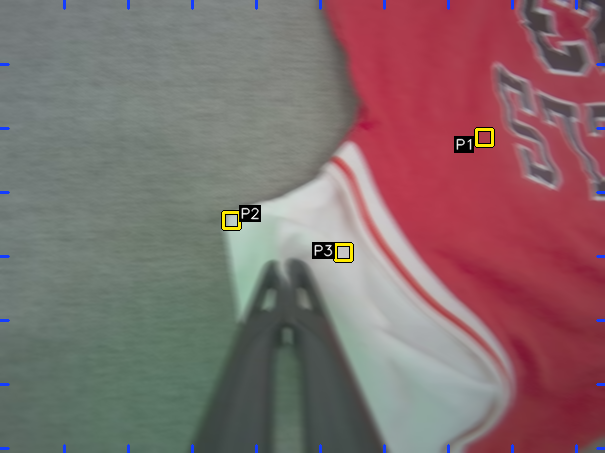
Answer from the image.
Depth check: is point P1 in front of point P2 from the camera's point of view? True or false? False.
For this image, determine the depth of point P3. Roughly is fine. 0.12 metres.
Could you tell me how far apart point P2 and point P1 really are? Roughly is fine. 0.12 metres.
